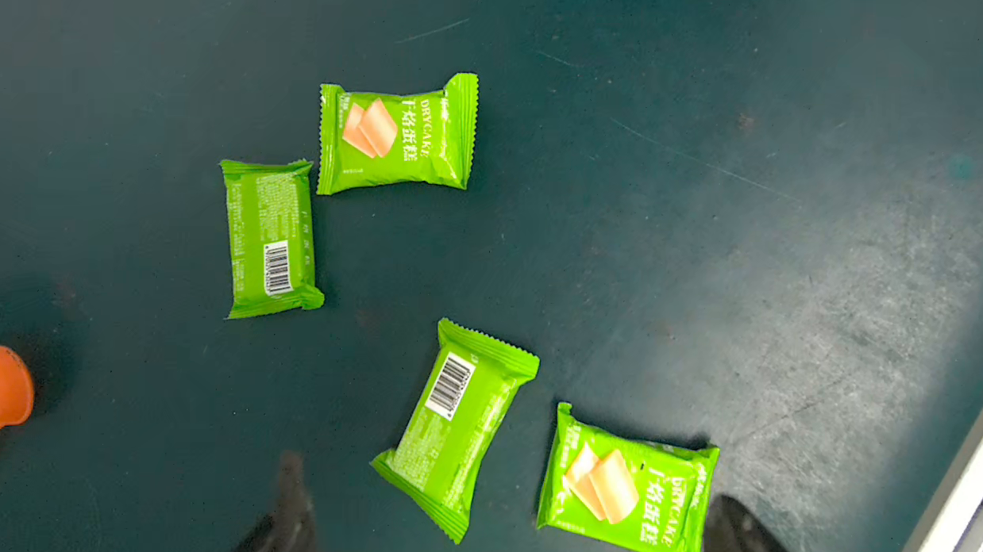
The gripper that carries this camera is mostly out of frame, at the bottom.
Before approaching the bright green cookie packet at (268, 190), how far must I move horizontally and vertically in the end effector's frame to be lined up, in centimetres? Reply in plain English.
You'd move 12.7 cm left and 2.4 cm down.
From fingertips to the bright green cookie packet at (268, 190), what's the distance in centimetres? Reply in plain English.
23.3 cm from the fingertips.
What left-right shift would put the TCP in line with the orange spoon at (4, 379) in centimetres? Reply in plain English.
27.4 cm left, roughly.
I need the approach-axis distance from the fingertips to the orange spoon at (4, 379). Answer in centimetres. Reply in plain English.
Still 16.0 cm.
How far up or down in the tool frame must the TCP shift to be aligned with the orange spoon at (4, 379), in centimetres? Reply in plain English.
It's 11.3 cm down.
